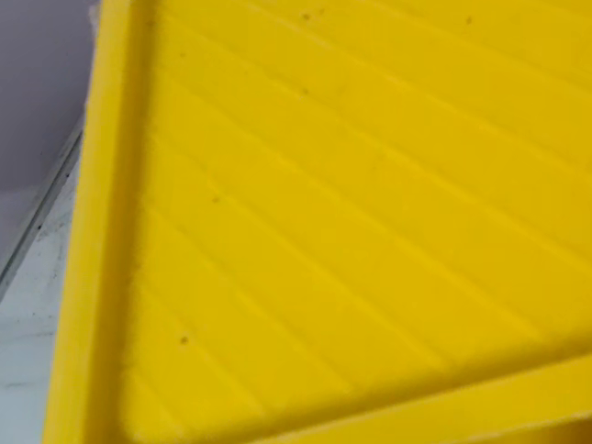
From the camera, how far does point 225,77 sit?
0.124 m

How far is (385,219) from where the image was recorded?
91 millimetres

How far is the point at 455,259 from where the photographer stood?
0.268 ft

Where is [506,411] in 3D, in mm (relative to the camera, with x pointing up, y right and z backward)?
(-21, 24, -68)

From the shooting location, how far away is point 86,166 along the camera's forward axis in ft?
0.438

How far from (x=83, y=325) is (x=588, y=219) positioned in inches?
3.28

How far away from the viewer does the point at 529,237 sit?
7.6cm

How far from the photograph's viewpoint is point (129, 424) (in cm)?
10.8

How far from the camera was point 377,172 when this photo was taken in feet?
0.310

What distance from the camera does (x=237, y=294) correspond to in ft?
0.340

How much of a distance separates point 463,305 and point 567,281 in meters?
0.014

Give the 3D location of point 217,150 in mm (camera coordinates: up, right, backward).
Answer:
(12, -12, -118)

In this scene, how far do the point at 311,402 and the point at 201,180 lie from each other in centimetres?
4.5

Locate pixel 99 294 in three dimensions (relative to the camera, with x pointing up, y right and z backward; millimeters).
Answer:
(-11, -30, -118)

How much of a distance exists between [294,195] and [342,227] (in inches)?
0.45

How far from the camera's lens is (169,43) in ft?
0.451
